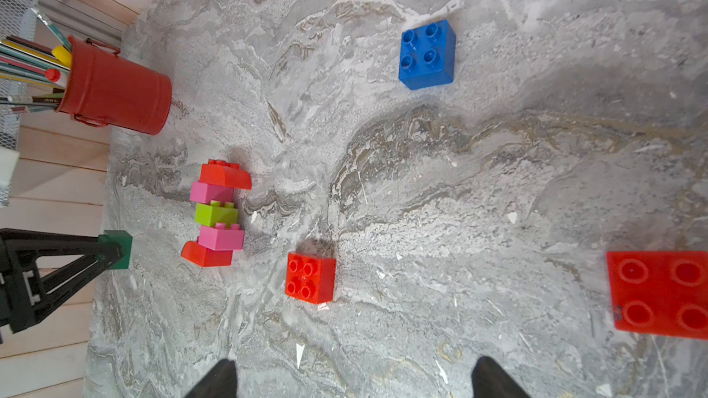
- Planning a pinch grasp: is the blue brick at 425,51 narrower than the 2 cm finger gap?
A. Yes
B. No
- B. No
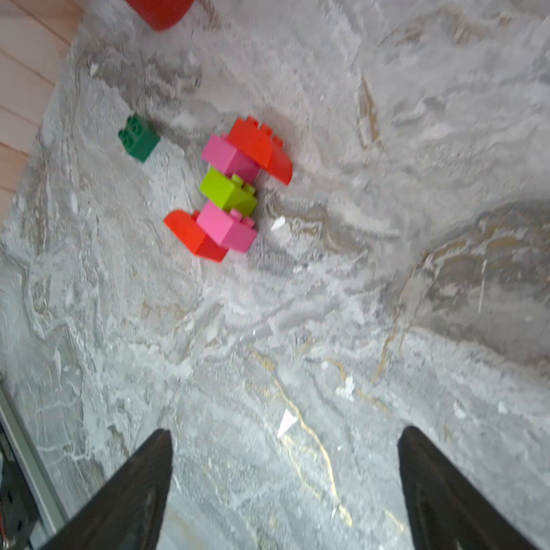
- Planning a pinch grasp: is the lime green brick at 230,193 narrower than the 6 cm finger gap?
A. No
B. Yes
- B. Yes
